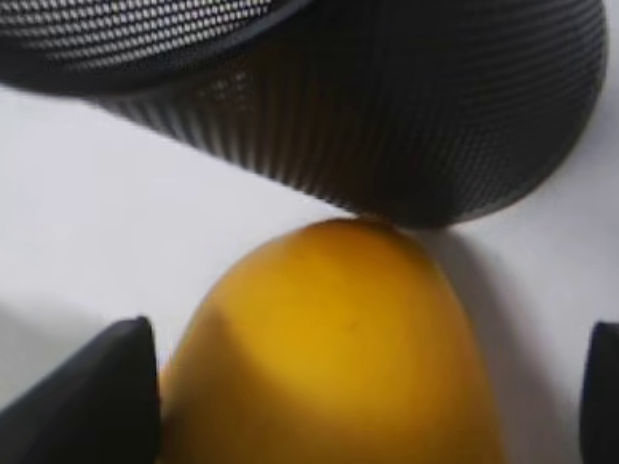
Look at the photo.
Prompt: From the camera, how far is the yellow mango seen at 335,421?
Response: ~108 mm

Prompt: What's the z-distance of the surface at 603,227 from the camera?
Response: ~147 mm

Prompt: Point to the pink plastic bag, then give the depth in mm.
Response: I'd need a view that shows the pink plastic bag, and this one doesn't.

